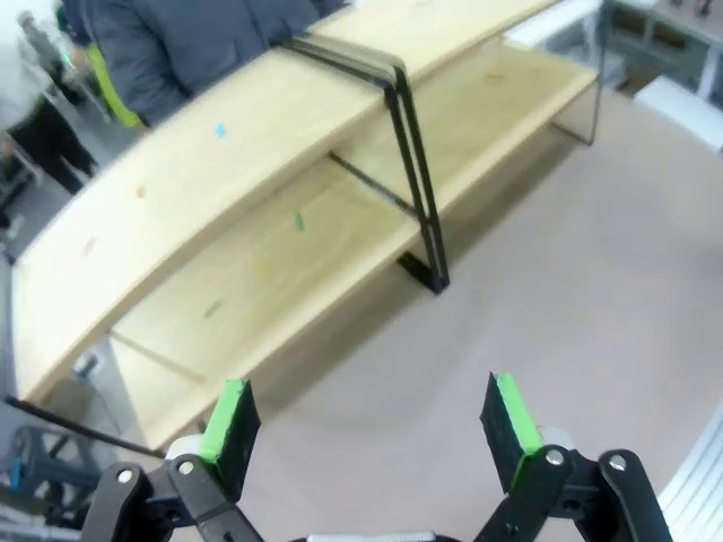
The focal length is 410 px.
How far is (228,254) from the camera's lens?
1.648 feet

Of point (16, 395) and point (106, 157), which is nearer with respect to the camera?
point (16, 395)

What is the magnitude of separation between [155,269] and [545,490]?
27.2 cm

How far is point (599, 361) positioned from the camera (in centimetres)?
46.5

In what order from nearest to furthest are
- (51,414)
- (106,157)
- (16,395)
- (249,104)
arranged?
(16,395)
(51,414)
(249,104)
(106,157)

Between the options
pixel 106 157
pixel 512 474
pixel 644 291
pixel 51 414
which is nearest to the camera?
pixel 512 474

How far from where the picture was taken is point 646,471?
377 mm

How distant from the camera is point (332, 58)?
0.327 meters

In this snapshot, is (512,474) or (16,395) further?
(16,395)

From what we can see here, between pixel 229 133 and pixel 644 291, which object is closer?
pixel 229 133

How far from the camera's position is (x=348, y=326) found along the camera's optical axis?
1.919ft

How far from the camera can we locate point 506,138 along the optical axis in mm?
482

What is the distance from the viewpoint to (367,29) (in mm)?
371

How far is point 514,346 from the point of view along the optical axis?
50.9cm

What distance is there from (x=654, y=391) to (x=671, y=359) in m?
0.053

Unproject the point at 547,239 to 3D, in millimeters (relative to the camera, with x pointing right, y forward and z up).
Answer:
(278, 571, 56)

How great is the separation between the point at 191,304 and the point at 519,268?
1.468 ft

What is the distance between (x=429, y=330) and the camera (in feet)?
1.810

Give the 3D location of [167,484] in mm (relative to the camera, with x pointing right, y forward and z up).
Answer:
(-49, 86, -53)

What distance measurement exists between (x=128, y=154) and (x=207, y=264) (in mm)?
181

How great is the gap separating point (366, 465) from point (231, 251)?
0.322m

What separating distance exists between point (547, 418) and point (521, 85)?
466 mm

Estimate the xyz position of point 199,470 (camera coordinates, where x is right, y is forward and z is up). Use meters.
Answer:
(-0.040, 0.087, -0.047)
